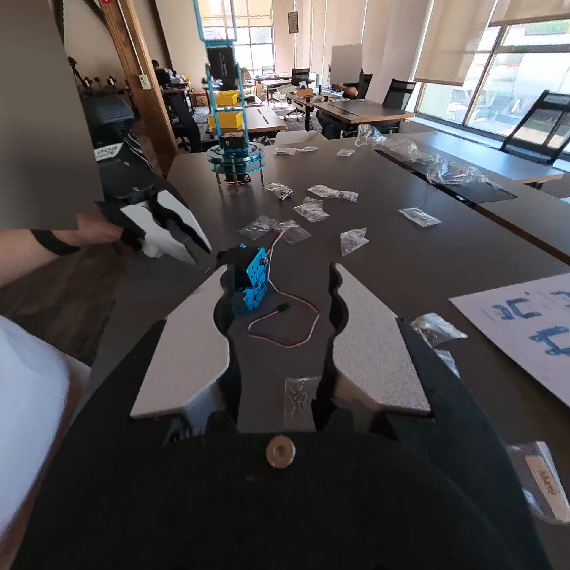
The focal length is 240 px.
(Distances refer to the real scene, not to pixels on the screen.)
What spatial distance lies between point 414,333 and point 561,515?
0.583 ft

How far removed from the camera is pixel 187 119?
264.0cm

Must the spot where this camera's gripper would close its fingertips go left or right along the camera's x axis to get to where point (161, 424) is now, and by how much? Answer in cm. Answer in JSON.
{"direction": "left", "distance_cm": 2.9}

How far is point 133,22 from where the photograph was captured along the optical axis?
8.110ft

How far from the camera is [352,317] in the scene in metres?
0.09

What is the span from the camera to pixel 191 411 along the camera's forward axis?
0.205 ft

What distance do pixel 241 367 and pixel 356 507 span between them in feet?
0.65

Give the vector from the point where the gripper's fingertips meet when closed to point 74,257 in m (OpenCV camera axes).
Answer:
(-1.785, -0.220, 1.881)

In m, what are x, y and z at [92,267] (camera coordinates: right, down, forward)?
(-1.564, -0.146, 1.940)

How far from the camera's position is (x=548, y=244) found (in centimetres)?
35.1

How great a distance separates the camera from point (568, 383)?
200 mm

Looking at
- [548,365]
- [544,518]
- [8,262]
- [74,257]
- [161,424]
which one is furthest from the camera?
[74,257]

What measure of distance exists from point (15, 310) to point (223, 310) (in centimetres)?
238.4

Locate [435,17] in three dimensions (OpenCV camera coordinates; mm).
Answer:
(2268, -4042, 3608)

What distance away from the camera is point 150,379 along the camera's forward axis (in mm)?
69

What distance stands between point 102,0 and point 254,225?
367.7 centimetres

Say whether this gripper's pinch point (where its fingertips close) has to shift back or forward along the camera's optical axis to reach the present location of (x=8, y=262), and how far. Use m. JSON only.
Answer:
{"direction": "forward", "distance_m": 0.159}

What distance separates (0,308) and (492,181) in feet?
8.84

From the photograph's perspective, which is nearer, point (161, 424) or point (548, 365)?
point (161, 424)

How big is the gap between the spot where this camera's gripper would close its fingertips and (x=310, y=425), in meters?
0.13

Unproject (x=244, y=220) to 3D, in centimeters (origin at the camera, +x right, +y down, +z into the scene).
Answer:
(-7.3, -11.7, 43.3)

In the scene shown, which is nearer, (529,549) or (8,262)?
(529,549)

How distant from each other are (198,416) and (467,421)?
6.9 centimetres

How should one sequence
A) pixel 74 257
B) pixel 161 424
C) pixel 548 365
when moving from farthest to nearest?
1. pixel 74 257
2. pixel 548 365
3. pixel 161 424

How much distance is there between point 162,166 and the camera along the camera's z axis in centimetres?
330.8

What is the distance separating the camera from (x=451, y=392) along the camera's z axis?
0.07 metres

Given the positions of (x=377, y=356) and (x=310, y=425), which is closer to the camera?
(x=377, y=356)
